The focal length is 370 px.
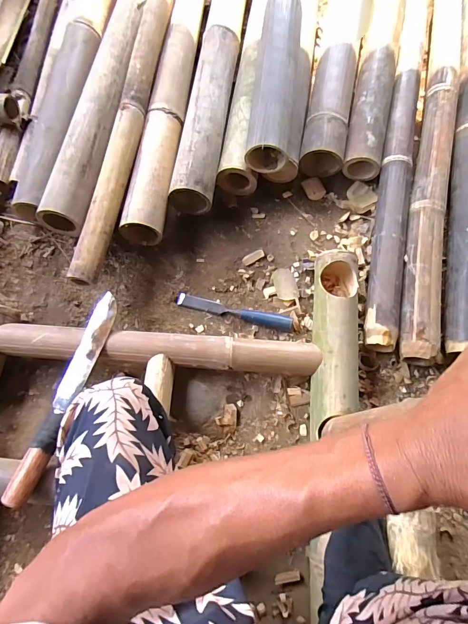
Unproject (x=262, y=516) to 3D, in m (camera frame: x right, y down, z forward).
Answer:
(0.015, 0.110, 0.196)

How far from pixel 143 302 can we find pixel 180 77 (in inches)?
19.24

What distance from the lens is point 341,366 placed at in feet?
1.948

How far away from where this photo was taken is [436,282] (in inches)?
25.51

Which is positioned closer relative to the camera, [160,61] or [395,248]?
[395,248]

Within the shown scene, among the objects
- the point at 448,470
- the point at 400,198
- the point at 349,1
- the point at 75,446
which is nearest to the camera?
the point at 448,470

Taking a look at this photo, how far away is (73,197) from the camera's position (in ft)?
2.145

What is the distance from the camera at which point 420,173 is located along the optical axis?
0.728 m

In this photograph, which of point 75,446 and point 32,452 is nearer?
point 75,446

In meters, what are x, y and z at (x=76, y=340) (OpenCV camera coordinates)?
(-0.272, 0.050, 0.631)

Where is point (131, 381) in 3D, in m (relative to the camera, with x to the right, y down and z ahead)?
(-0.148, 0.100, 0.530)

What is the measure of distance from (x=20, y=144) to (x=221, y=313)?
571 millimetres

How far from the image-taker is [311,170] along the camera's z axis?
2.587 feet

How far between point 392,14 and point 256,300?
2.439ft

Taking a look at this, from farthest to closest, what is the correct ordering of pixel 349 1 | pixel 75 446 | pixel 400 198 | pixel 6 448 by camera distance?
pixel 349 1 > pixel 400 198 > pixel 6 448 > pixel 75 446

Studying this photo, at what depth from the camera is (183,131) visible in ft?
2.423

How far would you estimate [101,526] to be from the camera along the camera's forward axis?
0.215 m

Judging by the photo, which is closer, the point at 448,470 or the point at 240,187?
the point at 448,470

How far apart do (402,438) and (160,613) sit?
35.6 cm

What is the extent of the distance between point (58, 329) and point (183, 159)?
1.279ft

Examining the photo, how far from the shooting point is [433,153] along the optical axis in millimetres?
725

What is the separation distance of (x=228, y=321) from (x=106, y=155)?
0.393m

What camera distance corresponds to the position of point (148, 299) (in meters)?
0.734
